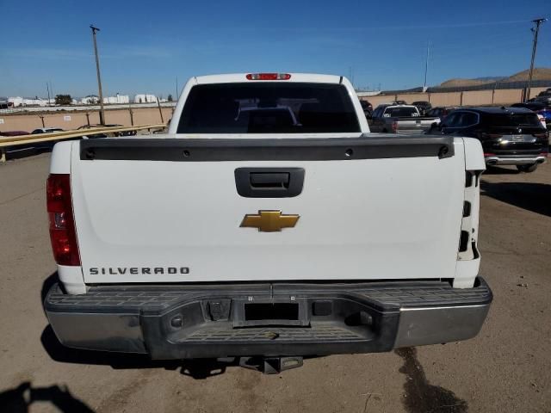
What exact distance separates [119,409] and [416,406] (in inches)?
74.6

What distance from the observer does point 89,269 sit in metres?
2.16

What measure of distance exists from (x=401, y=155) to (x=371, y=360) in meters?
1.74

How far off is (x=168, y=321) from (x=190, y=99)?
8.15 ft

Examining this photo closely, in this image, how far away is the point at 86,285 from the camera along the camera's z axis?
7.23 feet

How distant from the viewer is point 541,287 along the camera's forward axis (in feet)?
14.0

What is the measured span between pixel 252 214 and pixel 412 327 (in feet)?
3.42

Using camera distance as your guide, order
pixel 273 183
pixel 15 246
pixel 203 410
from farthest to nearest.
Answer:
pixel 15 246, pixel 203 410, pixel 273 183

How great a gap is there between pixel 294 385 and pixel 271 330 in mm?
855

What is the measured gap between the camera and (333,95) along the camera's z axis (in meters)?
4.00

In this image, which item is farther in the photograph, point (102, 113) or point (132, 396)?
point (102, 113)

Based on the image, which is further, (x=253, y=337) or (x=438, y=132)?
(x=438, y=132)

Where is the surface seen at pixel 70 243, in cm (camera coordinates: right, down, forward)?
(-110, 20, 214)

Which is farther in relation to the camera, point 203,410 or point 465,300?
point 203,410

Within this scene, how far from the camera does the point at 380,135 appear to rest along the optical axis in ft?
9.57

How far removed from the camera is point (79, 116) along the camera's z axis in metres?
43.9

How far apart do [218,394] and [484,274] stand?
346cm

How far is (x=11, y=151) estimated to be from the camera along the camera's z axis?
1927 centimetres

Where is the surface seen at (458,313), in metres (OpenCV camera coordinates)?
(0.98, 0.57, 2.15)

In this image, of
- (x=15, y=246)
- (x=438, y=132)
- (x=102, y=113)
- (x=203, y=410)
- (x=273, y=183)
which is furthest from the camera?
(x=102, y=113)

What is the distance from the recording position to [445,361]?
3025 mm

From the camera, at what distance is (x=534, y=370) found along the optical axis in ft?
9.48

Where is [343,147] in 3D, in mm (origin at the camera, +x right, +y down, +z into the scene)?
(355, -306, 2076)
